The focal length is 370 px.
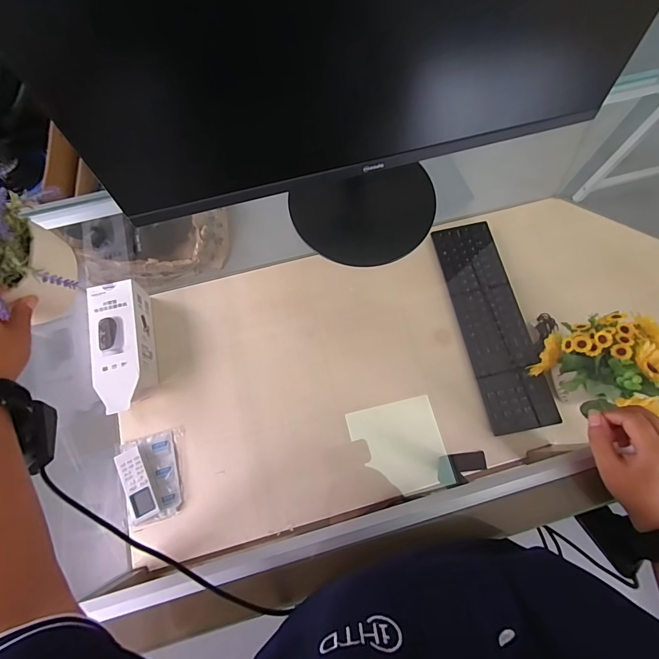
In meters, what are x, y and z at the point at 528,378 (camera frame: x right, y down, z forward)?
(0.378, 0.093, 0.704)

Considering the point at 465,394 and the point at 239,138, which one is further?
the point at 239,138

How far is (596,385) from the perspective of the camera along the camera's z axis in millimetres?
611

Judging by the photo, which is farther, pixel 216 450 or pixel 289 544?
pixel 216 450

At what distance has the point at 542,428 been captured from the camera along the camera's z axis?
701 mm

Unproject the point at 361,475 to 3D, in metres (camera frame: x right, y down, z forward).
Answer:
(0.060, 0.275, 0.699)

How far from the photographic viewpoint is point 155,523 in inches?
25.21

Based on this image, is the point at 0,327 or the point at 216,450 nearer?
the point at 0,327

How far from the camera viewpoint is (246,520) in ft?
2.127

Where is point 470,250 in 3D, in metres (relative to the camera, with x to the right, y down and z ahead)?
(0.302, -0.168, 0.791)

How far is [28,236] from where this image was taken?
1.361ft

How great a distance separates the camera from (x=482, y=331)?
0.735 metres

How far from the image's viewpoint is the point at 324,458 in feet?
2.335

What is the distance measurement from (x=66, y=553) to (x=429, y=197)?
0.766 metres

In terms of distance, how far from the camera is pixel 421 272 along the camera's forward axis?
2.621 feet

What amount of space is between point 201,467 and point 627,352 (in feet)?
2.416

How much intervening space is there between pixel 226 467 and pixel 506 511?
466 mm

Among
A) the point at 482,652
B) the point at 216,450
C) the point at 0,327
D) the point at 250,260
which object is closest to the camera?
the point at 482,652

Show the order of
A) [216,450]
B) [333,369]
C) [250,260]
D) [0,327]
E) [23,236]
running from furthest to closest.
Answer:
[250,260], [333,369], [216,450], [23,236], [0,327]

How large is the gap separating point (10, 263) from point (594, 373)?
2.691ft

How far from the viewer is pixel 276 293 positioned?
76.8 centimetres

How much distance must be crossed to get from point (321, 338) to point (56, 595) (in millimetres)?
559

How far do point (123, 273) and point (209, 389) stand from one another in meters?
0.945
